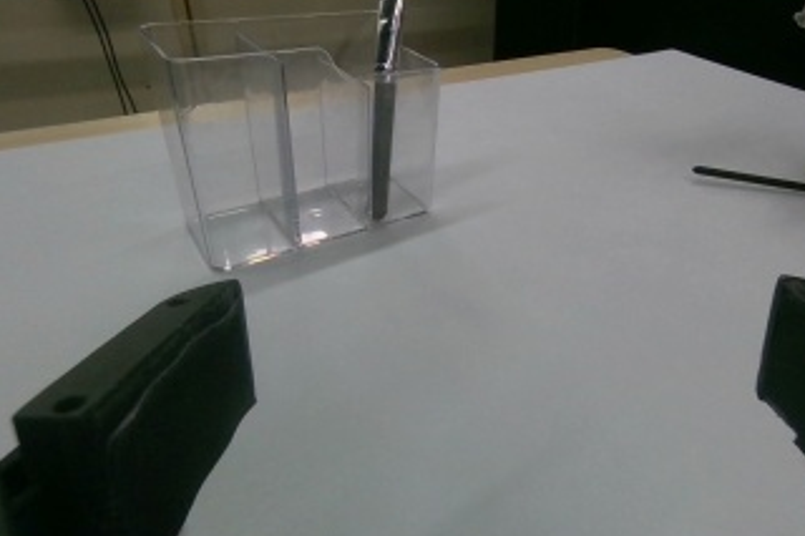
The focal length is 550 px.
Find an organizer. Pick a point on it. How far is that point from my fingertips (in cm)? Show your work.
Where the fingertips would meet: pixel (497, 300), depth ≈ 11.4 cm
Organizer: pixel (270, 86), depth ≈ 22.9 cm
Forward = object depth − fingertip depth = 22.9 − 11.4 = 11.5 cm
Right of the fingertips ≈ -8.6 cm
Down from the fingertips ≈ -8.2 cm
Total distance = √(forward² + right² + down²) = √(11.5² + (-8.6)² + (-8.2)²) = 16.5 cm
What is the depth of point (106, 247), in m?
0.273
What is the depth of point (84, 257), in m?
0.266
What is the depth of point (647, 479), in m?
0.189
